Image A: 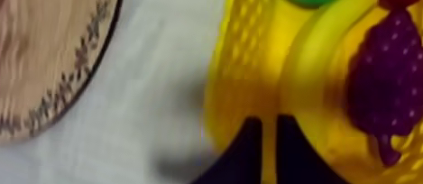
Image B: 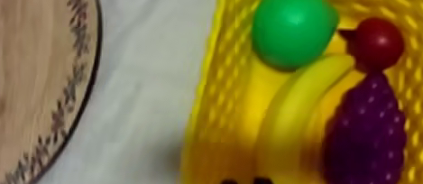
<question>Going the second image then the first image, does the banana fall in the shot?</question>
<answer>No.</answer>
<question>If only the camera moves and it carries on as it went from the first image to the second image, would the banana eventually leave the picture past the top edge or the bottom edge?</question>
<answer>The bottom edge.</answer>
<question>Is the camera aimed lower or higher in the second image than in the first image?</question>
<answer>Higher.</answer>
